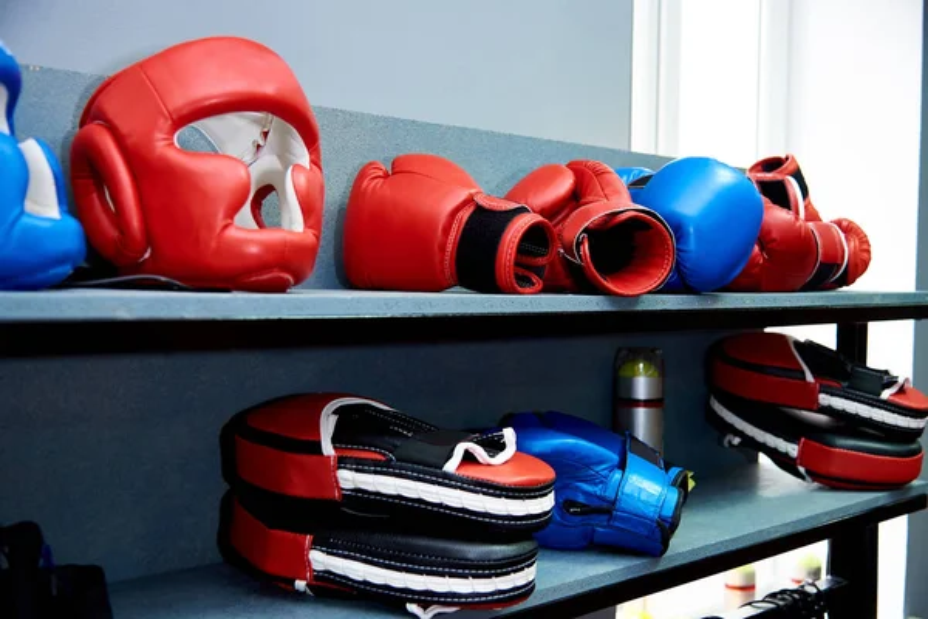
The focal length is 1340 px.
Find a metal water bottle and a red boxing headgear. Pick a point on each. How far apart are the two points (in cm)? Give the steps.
Metal water bottle: at (641, 395), depth ≈ 178.8 cm
Red boxing headgear: at (201, 186), depth ≈ 118.9 cm
Difference across the image ≈ 52.0 cm
Depth difference = 178.8 - 118.9 = 59.9 cm
Total distance = √(difference across the image² + depth difference²) = √(52.0² + 59.9²) = 79.3 cm
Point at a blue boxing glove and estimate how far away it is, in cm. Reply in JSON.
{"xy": [600, 486], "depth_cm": 151.4}
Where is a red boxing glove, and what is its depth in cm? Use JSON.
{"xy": [440, 232], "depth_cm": 138.7}
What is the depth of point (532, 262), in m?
1.413
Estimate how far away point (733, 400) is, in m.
1.902
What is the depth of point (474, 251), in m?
1.371
